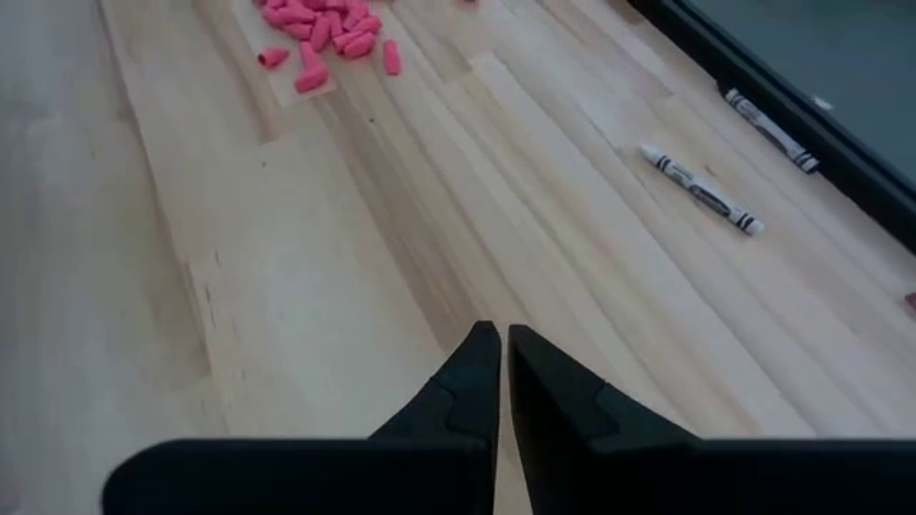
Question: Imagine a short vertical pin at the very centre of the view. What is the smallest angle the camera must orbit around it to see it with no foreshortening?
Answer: 61 degrees.

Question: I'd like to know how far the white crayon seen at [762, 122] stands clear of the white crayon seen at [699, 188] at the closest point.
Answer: 6.0 cm.

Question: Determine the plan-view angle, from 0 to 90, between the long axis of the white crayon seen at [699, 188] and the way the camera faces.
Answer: 42 degrees.

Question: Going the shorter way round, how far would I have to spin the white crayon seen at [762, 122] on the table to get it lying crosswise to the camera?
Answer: 61 degrees.

